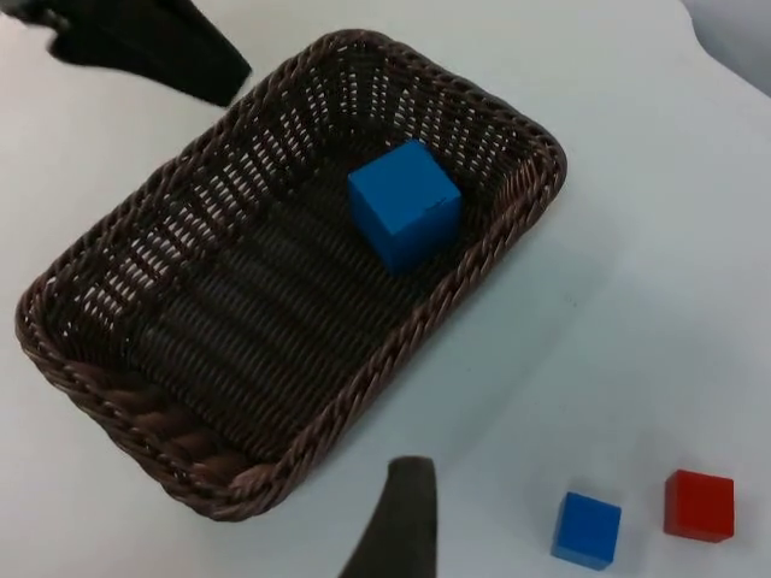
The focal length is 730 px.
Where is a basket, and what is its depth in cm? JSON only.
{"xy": [107, 373], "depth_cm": 41.2}
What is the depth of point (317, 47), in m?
0.481
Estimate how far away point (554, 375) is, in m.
0.448
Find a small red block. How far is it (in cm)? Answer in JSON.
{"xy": [699, 506], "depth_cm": 38.5}
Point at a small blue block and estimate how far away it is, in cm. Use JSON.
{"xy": [587, 528], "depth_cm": 38.0}
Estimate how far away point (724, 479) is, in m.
0.389
